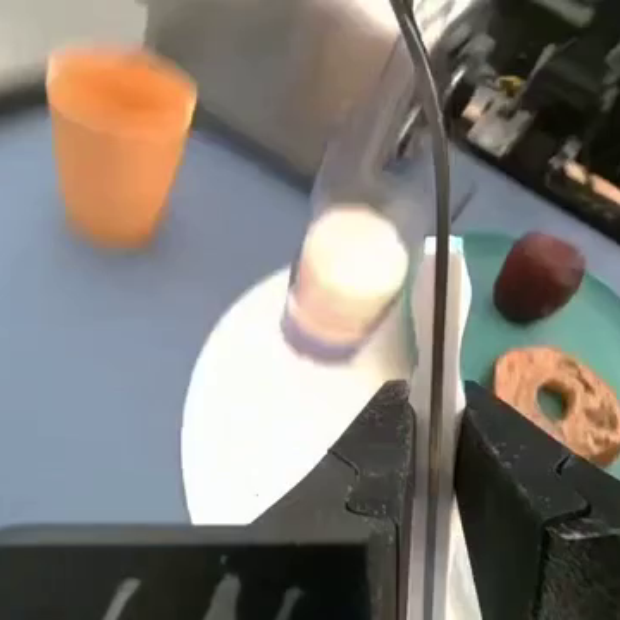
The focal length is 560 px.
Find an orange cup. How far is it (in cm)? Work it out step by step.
Location: (121, 95)
Opposite edges: (121, 49), (121, 247)
Span in pixels = 247 - 49 = 198 px
Real span: about 12.6 cm
Depth = focal length * real span / span in pixels = 560 * 12.6 / 198 = 35.6 cm
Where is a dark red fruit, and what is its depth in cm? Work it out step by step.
Location: (538, 281)
Opposite edges: (516, 323), (558, 240)
Span in pixels = sqrt((558 - 516)^2 + (323 - 240)^2) = 93 px
Real span: about 7.7 cm
Depth = focal length * real span / span in pixels = 560 * 7.7 / 93 = 46.4 cm
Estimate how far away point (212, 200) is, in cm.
45.4
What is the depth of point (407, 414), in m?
0.087
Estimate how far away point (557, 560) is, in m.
0.053
